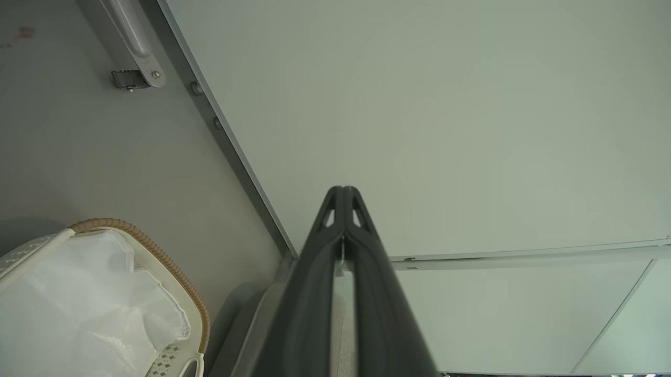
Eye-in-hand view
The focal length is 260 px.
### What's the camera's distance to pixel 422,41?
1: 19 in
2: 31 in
1: 19 in

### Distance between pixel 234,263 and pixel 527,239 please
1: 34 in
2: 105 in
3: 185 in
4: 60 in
1: 34 in

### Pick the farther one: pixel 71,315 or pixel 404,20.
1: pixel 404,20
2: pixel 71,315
1: pixel 404,20

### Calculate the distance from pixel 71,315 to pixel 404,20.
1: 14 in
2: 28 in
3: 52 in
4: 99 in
2: 28 in

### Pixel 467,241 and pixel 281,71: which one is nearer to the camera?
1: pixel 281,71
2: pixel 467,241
1: pixel 281,71

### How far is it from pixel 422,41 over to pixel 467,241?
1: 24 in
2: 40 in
1: 24 in

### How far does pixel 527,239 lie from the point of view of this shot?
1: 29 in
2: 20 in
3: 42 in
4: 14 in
1: 29 in

